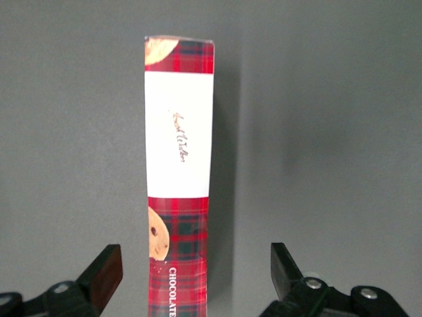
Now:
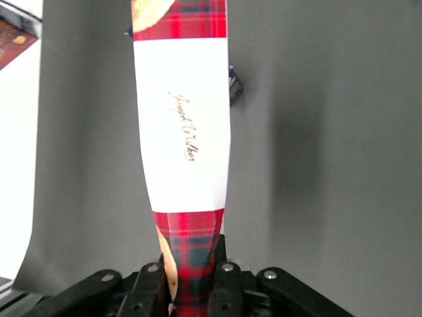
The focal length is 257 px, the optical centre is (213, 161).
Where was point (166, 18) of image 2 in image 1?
moved
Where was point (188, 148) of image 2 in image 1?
moved
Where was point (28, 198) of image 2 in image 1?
out of view
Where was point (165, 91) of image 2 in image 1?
moved
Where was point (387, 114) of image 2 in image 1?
[230, 113]
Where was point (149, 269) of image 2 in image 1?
on the gripper
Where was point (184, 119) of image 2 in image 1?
moved
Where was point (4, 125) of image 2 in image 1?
out of view
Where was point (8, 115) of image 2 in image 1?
out of view
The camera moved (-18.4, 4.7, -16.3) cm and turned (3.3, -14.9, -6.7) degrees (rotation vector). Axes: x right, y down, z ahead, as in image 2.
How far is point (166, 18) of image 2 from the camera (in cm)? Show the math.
Match in image 1: it moved, so can't triangulate
Depth ≈ 9.6 cm
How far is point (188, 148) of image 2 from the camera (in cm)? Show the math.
Match in image 1: it moved, so can't triangulate
Depth ≈ 10.6 cm
